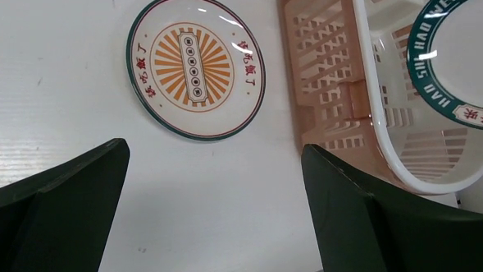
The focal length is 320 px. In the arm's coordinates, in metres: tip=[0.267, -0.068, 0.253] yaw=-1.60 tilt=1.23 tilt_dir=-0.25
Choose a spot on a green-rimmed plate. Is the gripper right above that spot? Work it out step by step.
Green-rimmed plate: pixel (448, 55)
Where the gripper would land: (107, 179)
Offset right in the image ~ 0.365 m
Offset up in the image ~ 0.160 m
Image right, in the arm's axes = (cos(yaw), sin(yaw)) = (cos(-1.60), sin(-1.60)) = (-0.029, -1.000)
Image up, in the arm's axes = (-sin(yaw), cos(yaw)) = (1.000, -0.029)
Move = offset right * image right + offset up * image up = 0.365 * (-0.029, -1.000) + 0.160 * (1.000, -0.029) = (0.149, -0.370) m
Target = tip + move = (0.267, -0.068) + (0.149, -0.370) = (0.416, -0.438) m
Distance to move = sqrt(0.149**2 + (-0.370)**2) = 0.399 m
Lined up (within 0.02 m)? 0.399 >= 0.02, so no
